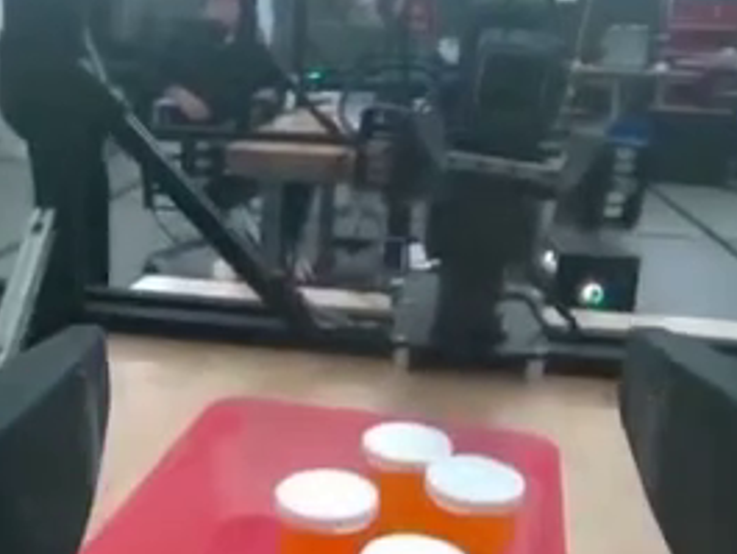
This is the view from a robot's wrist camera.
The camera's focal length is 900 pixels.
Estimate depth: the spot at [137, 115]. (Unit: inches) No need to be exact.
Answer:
31 in
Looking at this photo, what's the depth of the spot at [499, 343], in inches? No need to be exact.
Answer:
30 in
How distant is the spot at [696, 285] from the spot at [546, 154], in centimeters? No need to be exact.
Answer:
303 cm
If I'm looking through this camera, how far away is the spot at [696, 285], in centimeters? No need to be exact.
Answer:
343 cm
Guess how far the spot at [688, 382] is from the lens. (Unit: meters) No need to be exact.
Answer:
0.10 m
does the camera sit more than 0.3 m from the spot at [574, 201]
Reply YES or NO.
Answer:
YES
